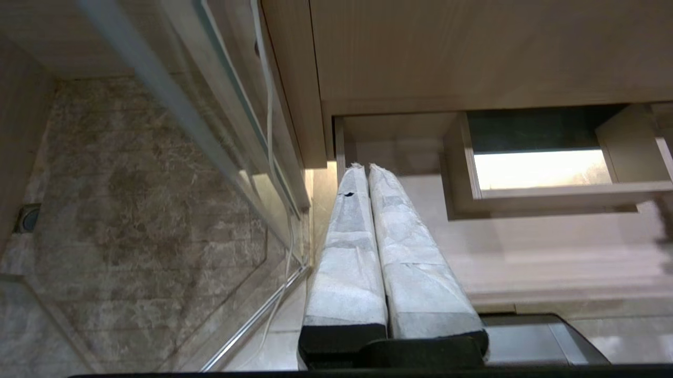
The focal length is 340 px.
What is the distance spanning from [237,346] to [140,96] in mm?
833

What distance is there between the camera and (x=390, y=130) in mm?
798

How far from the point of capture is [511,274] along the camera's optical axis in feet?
2.392

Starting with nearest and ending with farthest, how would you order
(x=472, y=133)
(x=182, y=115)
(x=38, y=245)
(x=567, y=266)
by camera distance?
(x=182, y=115) < (x=567, y=266) < (x=472, y=133) < (x=38, y=245)

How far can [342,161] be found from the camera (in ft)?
2.266

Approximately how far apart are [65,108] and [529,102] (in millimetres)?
1404

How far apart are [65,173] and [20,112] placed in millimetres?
232

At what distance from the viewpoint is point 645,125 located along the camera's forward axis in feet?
2.314

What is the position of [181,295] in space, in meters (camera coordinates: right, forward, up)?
(-0.408, 0.950, -0.268)

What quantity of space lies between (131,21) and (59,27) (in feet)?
3.837

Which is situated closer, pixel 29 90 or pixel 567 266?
pixel 567 266

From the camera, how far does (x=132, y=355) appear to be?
90.9 cm

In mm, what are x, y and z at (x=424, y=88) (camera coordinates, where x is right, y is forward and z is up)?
(165, 586, 192)

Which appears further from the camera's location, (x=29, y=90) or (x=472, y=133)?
(x=29, y=90)

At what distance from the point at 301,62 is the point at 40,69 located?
1.148m

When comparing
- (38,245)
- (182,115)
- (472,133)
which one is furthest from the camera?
(38,245)

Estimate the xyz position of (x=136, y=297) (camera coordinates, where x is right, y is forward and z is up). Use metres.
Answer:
(-0.533, 0.954, -0.275)

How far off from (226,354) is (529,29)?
94.2 cm

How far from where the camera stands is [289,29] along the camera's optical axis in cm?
45.2

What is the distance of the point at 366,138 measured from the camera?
32.64 inches

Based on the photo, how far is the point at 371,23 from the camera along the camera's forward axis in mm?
445

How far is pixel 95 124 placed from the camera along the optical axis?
1.157m

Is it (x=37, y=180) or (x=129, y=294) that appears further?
(x=37, y=180)
